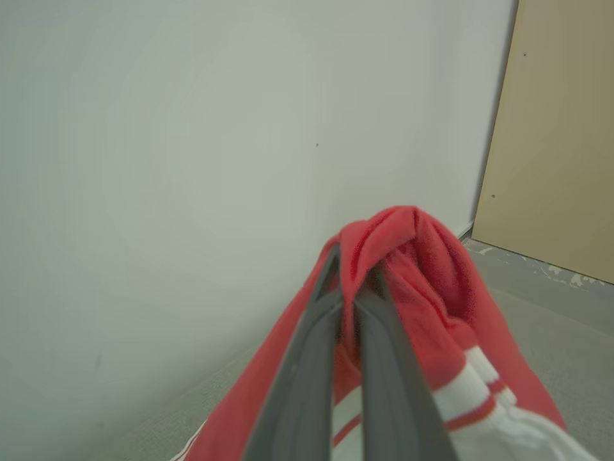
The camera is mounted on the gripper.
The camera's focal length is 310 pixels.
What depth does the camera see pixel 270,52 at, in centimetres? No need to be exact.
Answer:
47 centimetres
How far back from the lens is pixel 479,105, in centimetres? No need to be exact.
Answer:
106 centimetres
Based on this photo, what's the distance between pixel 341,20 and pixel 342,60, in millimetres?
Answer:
61 millimetres
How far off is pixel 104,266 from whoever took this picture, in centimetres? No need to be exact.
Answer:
39 centimetres
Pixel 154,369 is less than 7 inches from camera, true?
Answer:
no
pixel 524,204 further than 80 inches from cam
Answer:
no
